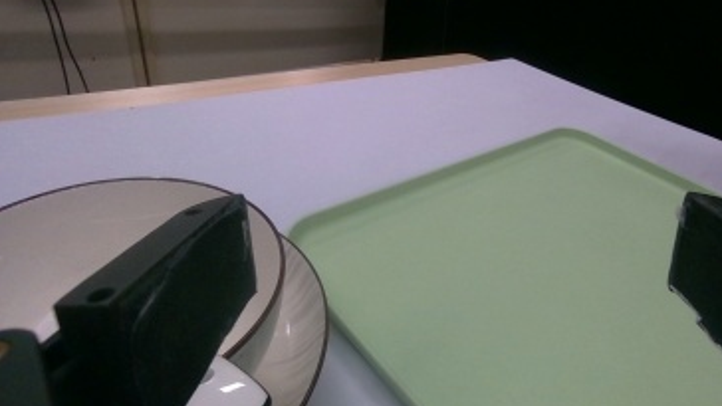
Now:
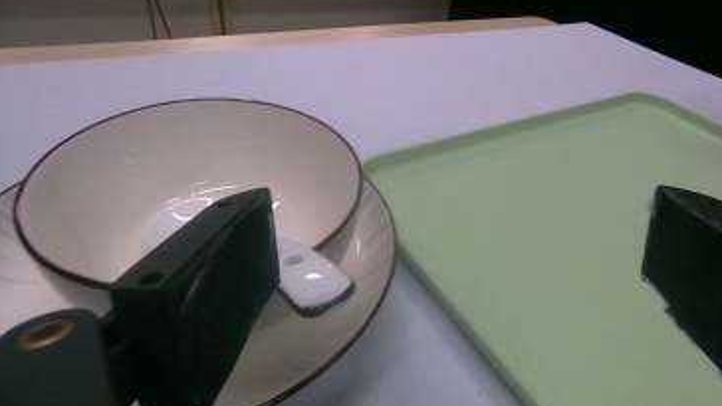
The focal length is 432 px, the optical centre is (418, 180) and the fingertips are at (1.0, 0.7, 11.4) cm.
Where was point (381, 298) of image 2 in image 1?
[313, 381]
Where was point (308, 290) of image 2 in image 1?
[225, 403]
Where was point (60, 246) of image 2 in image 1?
out of view
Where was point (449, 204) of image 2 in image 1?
[382, 262]
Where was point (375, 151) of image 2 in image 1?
[304, 212]
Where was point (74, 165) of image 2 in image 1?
out of view
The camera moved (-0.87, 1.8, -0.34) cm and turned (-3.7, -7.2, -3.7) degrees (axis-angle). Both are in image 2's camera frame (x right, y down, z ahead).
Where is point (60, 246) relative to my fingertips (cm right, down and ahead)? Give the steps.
In image 1: out of view, so can't triangulate
Depth ~ 14.1 cm
Right of the camera = (x - centre x) * depth / focal length = (60 - 418) * 14.1 / 432 = -11.7 cm
Down from the camera = (y - centre y) * depth / focal length = (246 - 180) * 14.1 / 432 = 2.2 cm
From the fingertips = (right, down, depth) - fingertips = (-11.7, 2.2, 14.1) - (1.0, 0.7, 11.4) = (-12.7, 1.5, 2.7) cm
Would the fingertips close on that exact spot? no
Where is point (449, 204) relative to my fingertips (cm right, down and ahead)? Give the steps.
In image 1: (382, 262)
Lens distortion: small
Corrected for the turn = (382, 262) rotated by (3.7, 7.2, 3.7) degrees = (432, 232)
Shift in y = 232 - 204 = 28 px
Pixels from centre = 232 - 180 = 52 px
Depth = (focal length * move down - pixels from centre * move ahead) / shift = (432 * 1.8 - 52 * (-0.34)) / 28 = (777.6 - (-17.68)) / 28 = 795.28 / 28 = 28.4 cm
Right of the camera = (x - centre x) * depth / focal length = (449 - 418) * 28.4 / 432 = 2.0 cm
Down from the camera = (y - centre y) * depth / focal length = (204 - 180) * 28.4 / 432 = 1.6 cm
From the fingertips = (right, down, depth) - fingertips = (2.0, 1.6, 28.4) - (1.0, 0.7, 11.4) = (1.0, 0.9, 17.0) cm
Would the fingertips close on that exact spot? no
